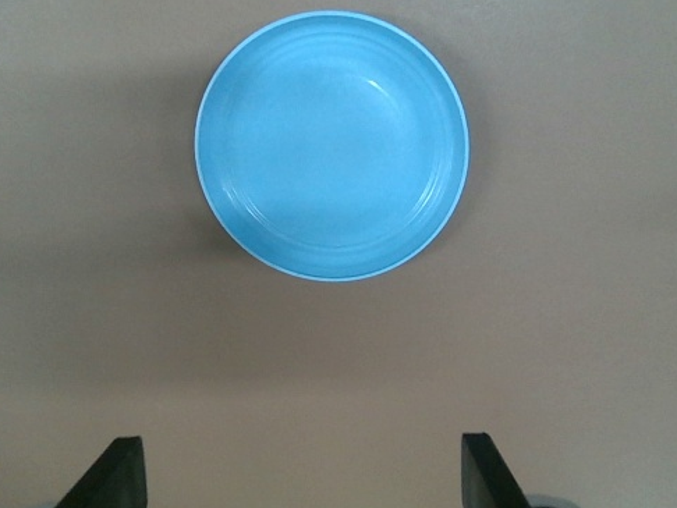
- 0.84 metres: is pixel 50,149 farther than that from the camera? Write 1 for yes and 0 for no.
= 0
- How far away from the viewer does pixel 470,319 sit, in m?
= 0.457
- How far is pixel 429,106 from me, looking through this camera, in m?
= 0.384
